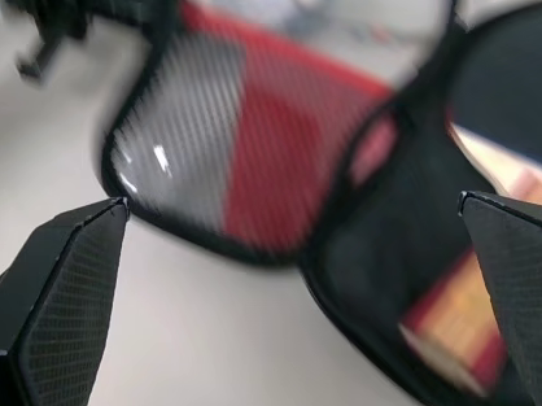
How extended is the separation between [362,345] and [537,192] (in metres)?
0.12

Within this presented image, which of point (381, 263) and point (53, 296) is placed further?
point (381, 263)

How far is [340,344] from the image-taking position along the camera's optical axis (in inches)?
9.40

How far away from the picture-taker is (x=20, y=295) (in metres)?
0.07

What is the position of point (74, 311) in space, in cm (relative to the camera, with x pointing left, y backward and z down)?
(2.9, -7.5, 1.6)

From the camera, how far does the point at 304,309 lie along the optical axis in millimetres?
246

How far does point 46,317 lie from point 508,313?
7.6cm

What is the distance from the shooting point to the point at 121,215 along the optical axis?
101mm

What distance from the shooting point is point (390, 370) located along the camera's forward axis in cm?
22.4

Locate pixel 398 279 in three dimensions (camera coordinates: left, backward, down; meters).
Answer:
(-0.059, -0.243, 0.035)

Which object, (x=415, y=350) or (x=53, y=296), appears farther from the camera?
(x=415, y=350)

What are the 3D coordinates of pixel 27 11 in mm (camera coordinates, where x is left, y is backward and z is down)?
(134, -267, -106)

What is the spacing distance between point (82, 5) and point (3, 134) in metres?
0.10

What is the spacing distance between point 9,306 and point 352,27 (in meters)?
0.30

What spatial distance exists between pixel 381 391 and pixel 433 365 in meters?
0.03

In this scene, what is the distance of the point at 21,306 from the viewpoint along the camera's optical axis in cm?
6.4

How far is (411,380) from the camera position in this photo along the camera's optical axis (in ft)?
0.72

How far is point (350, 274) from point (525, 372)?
158 millimetres

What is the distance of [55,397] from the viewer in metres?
0.07

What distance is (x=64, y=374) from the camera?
72mm
